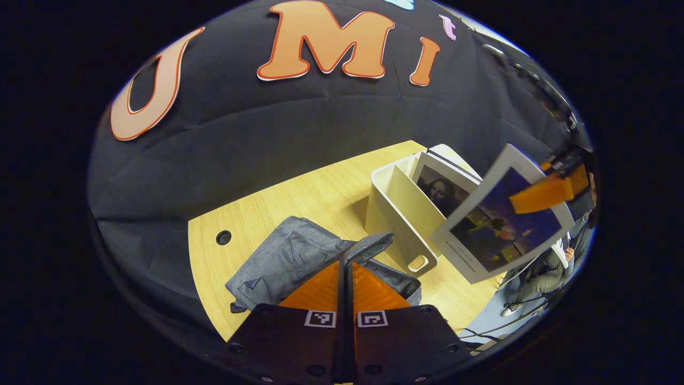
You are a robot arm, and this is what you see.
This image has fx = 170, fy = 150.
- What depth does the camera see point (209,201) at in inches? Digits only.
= 17.2
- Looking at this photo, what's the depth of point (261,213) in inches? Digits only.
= 19.2
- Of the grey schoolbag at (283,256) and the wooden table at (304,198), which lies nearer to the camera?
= grey schoolbag
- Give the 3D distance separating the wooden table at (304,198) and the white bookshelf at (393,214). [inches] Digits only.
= 12.2
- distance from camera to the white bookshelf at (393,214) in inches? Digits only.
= 12.7
